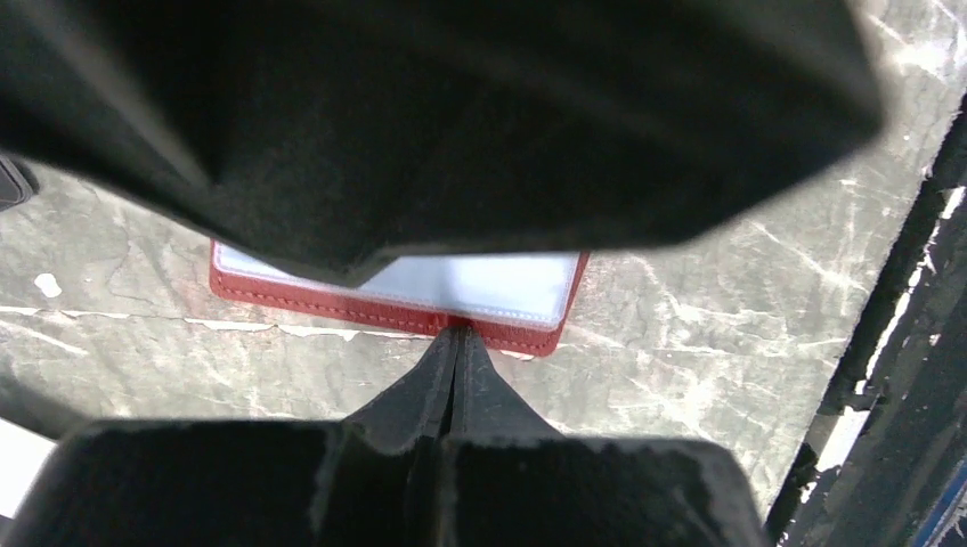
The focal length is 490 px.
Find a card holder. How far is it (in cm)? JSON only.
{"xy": [342, 299], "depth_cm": 14.3}
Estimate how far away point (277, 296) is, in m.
0.14
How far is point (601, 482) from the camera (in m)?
0.03
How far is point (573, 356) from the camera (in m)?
0.16
